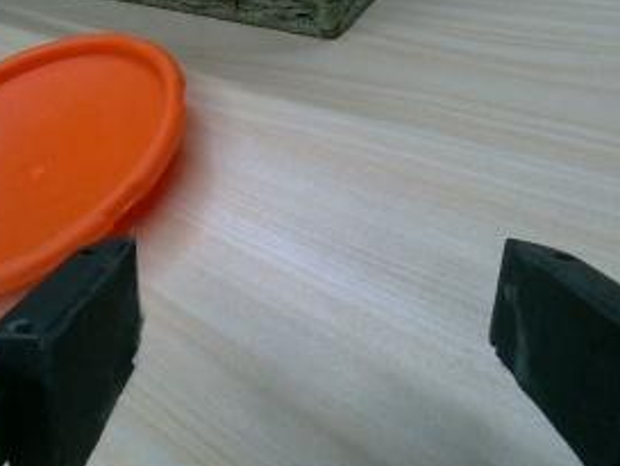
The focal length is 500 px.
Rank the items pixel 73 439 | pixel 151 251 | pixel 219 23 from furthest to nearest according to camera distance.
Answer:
pixel 219 23
pixel 151 251
pixel 73 439

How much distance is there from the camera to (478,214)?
0.161m

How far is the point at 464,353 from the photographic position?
136 mm

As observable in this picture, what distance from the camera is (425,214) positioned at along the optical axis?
164 millimetres

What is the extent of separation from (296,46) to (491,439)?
0.602 feet

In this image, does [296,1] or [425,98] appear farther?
[296,1]

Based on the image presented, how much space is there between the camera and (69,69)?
9.35 inches

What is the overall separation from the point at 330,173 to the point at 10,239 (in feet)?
0.415

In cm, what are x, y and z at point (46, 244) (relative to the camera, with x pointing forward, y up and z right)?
(15.4, -0.4, -8.6)

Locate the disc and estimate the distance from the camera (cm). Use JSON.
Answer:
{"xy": [14, 178], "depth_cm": 20.6}

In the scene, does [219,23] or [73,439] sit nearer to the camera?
[73,439]

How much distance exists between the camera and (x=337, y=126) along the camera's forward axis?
0.196m

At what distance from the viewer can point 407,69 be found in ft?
0.683

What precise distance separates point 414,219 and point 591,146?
0.063 m

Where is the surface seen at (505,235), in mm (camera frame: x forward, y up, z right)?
(155, -1, 59)

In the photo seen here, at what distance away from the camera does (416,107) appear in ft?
0.637

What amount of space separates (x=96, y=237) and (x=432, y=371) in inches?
4.43

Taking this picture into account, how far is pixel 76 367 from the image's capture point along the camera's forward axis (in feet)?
0.218
